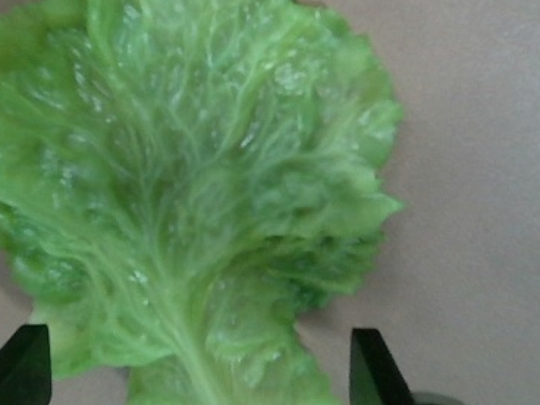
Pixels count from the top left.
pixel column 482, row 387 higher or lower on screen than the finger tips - lower
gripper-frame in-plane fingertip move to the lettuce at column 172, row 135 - 6 mm left / 64 mm up
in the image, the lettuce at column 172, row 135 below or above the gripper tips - above
